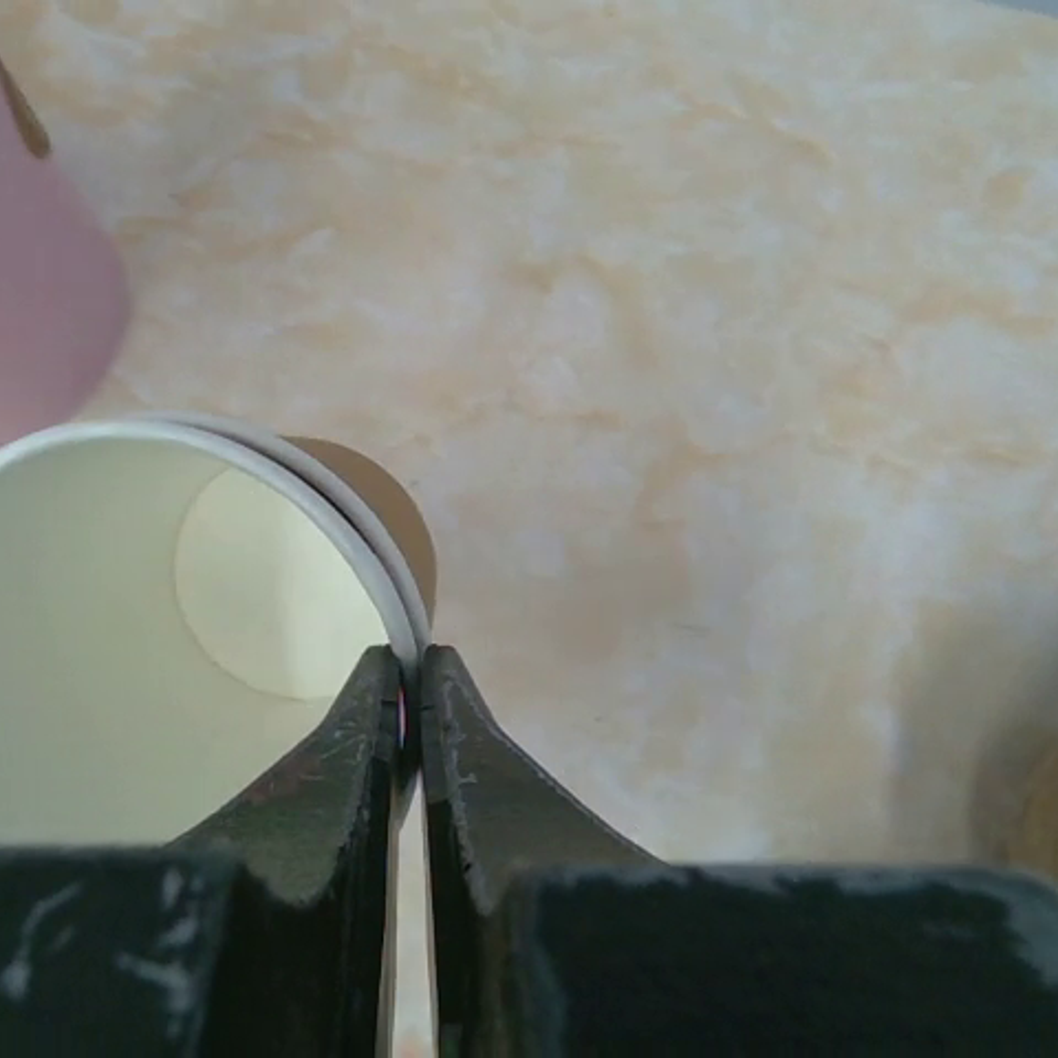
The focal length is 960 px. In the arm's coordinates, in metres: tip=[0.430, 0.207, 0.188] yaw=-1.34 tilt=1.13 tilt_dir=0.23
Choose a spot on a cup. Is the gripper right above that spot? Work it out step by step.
Cup: pixel (146, 594)
Spot straight below the gripper: (415, 733)
Offset right in the image: about -0.055 m
Offset up in the image: about 0.020 m
Image right, in the arm's axes = (cos(yaw), sin(yaw)) = (cos(-1.34), sin(-1.34)) = (0.229, -0.973)
Image up, in the arm's axes = (-sin(yaw), cos(yaw)) = (0.973, 0.229)
Move = offset right * image right + offset up * image up = -0.055 * (0.229, -0.973) + 0.020 * (0.973, 0.229) = (0.007, 0.058) m
Target = tip + move = (0.430, 0.207) + (0.007, 0.058) = (0.437, 0.265) m
Distance to move = sqrt(0.007^2 + 0.058^2) = 0.058 m
Lined up (within 0.02 m)? 0.058 >= 0.02, so no
